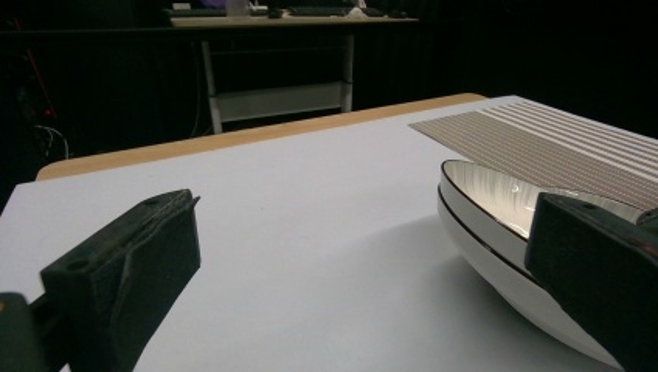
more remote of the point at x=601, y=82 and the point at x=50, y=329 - the point at x=601, y=82
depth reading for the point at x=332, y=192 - 14.2 in
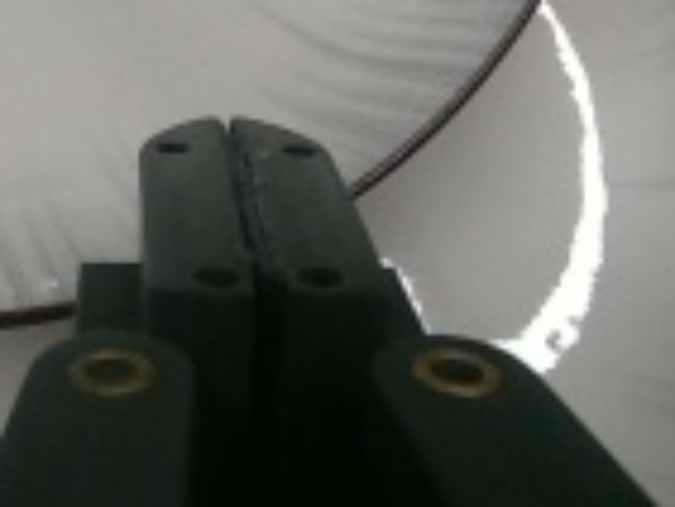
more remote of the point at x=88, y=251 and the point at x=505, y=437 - the point at x=88, y=251
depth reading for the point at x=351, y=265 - 3.1 in
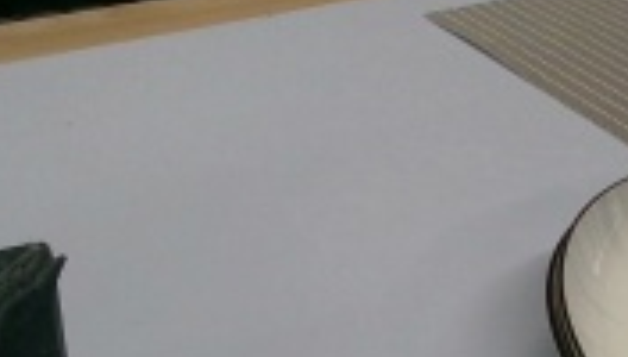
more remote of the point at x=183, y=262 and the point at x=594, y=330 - the point at x=183, y=262
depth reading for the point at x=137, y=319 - 10.4 in
